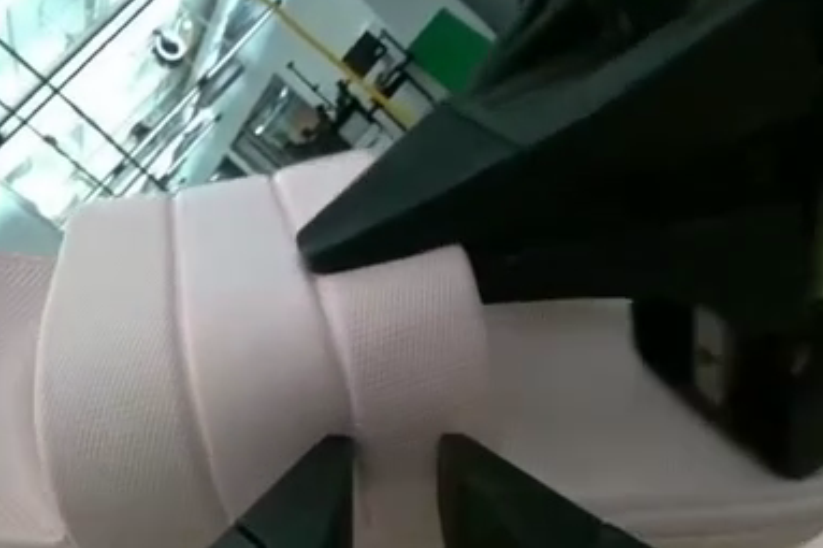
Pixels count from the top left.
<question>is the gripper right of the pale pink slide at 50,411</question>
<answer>Yes.</answer>
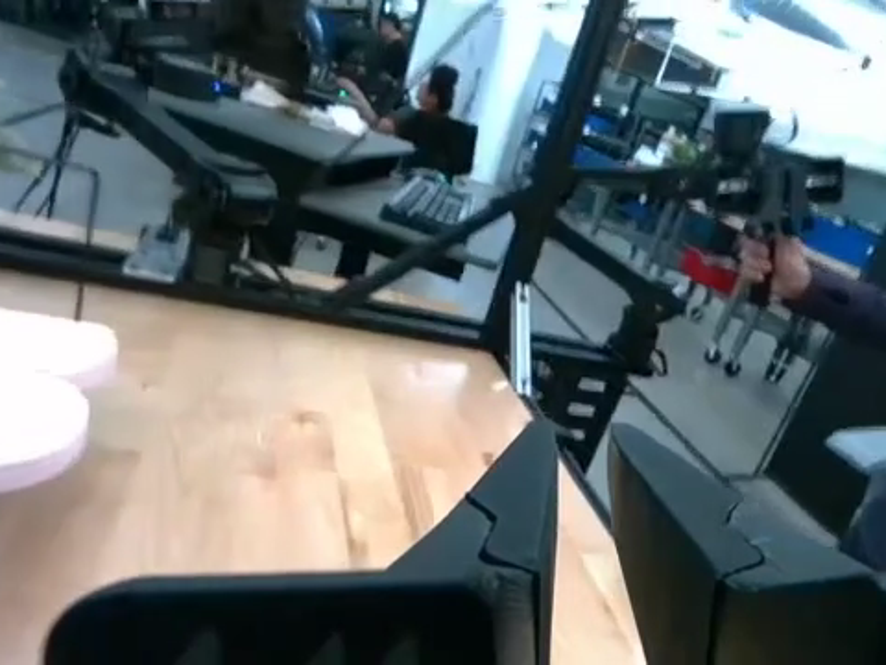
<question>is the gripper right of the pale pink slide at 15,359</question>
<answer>Yes.</answer>
